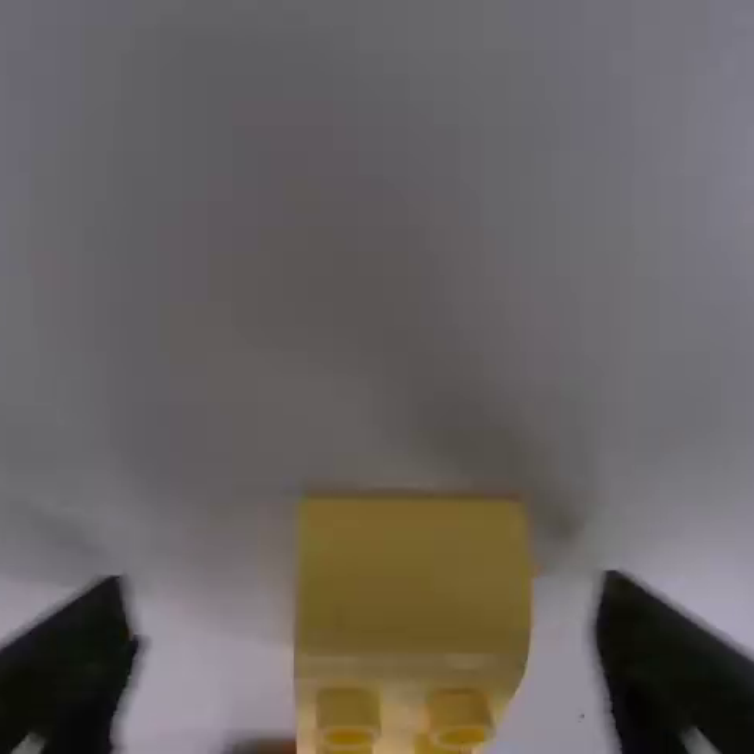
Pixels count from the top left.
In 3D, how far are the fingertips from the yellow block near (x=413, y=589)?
16 mm
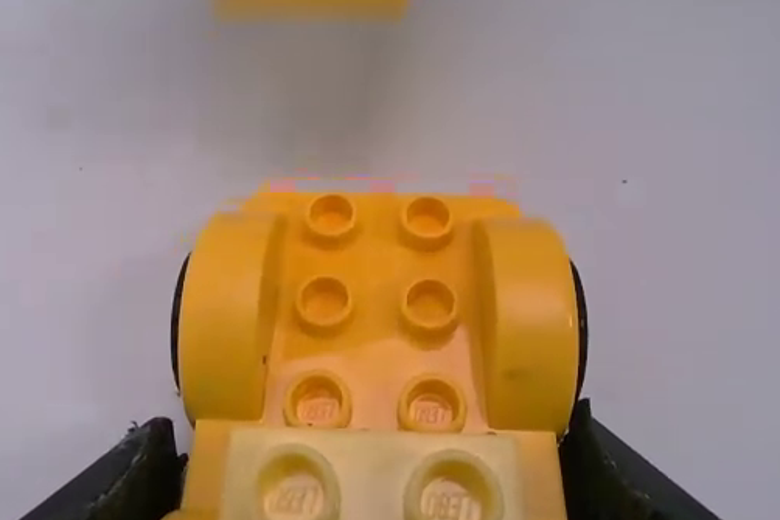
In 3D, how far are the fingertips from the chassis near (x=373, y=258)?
31 mm
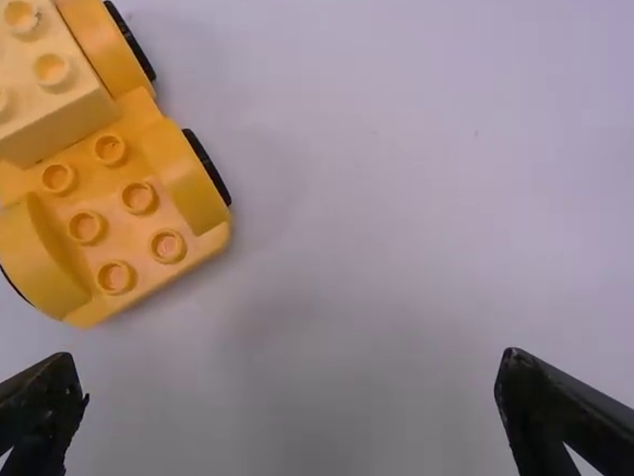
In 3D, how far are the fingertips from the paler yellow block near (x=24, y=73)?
97 mm
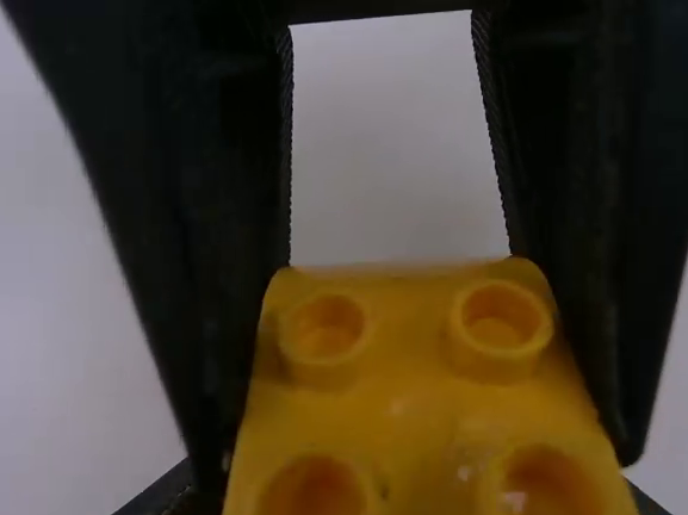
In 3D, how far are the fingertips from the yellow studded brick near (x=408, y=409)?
51 mm
